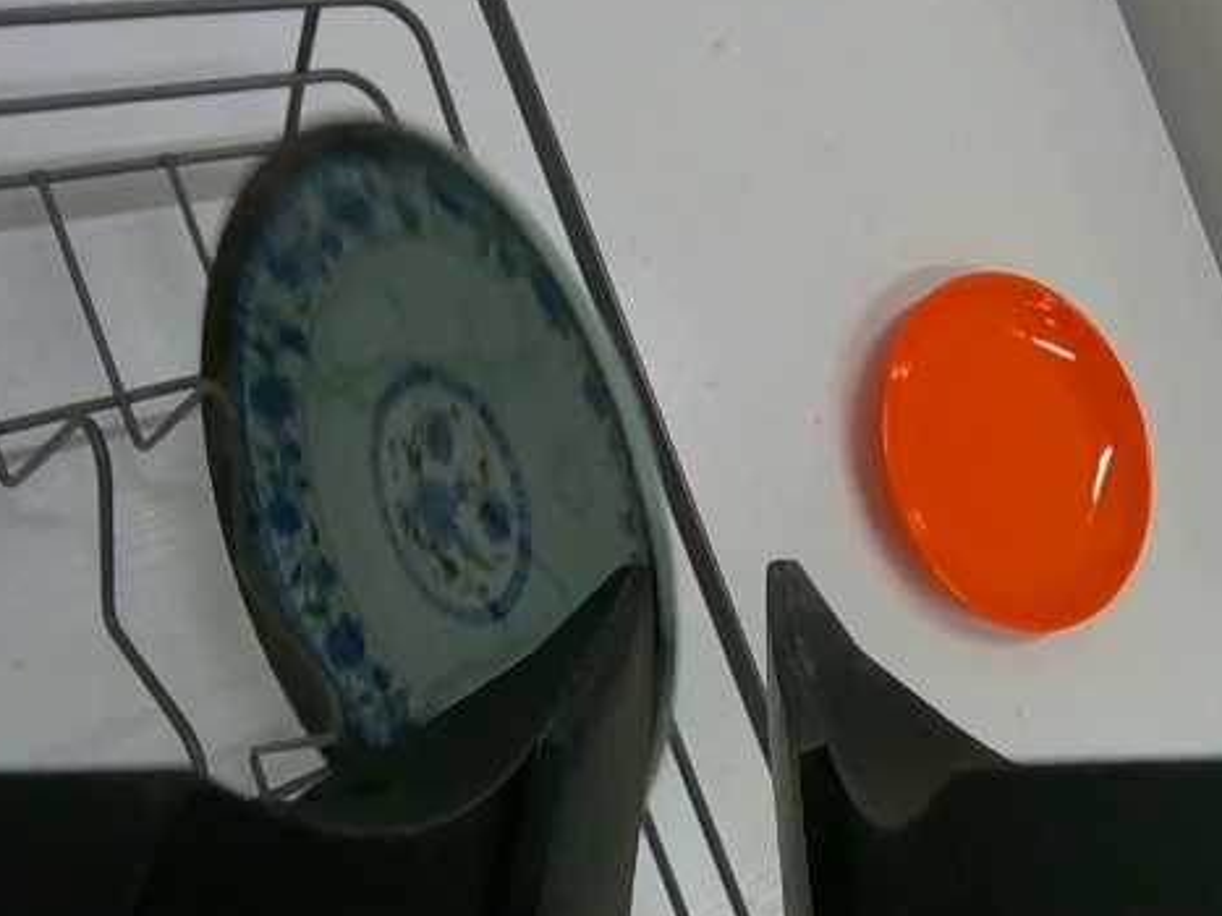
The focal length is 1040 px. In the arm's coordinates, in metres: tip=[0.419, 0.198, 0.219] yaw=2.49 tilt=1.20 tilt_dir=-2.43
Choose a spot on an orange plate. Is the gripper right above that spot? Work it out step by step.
Orange plate: pixel (1011, 417)
Going straight down, the gripper lands at: (430, 671)
Error right in the picture ≈ 0.234 m
Error up in the picture ≈ 0.112 m
Picture right, in the arm's axes = (cos(yaw), sin(yaw)) = (cos(2.49), sin(2.49)) = (-0.795, 0.606)
Picture up, in the arm's axes = (-sin(yaw), cos(yaw)) = (-0.606, -0.795)
Move = error right · picture right + error up · picture up = 0.234 · (-0.795, 0.606) + 0.112 · (-0.606, -0.795) = (-0.254, 0.053) m
Goal = tip + move = (0.419, 0.198) + (-0.254, 0.053) = (0.165, 0.251) m
Distance to move = √((-0.254)² + 0.053²) = 0.259 m
Lined up (within 0.02 m)? 0.259 ≥ 0.02, so no
